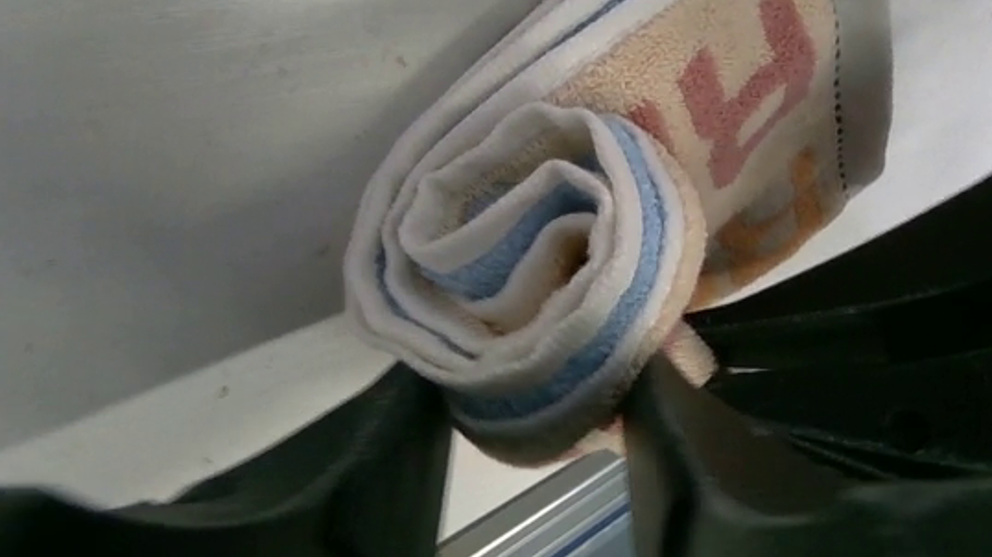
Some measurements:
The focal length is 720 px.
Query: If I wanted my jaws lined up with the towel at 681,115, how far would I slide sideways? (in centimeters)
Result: right 2.8 cm
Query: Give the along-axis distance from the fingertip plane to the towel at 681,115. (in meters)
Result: 0.028 m
